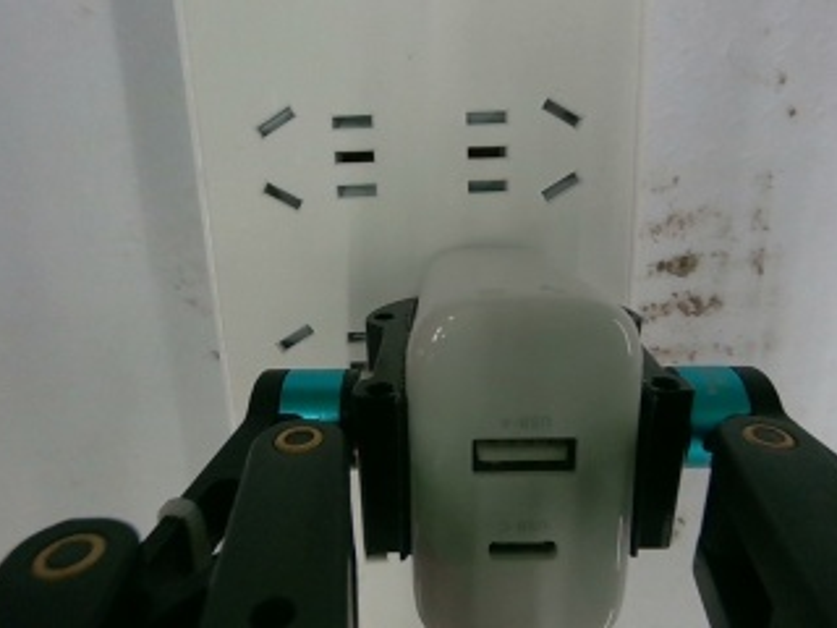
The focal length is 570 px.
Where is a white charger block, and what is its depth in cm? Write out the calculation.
Location: (527, 354)
Opposite edges: (411, 438), (634, 438)
Span in pixels = 634 - 411 = 223 px
Real span ~ 3.0 cm
Depth = focal length * real span / span in pixels = 570 * 3.0 / 223 = 7.7 cm
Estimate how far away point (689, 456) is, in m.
0.08
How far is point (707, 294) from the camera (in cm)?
14.6
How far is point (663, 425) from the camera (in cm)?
7.8
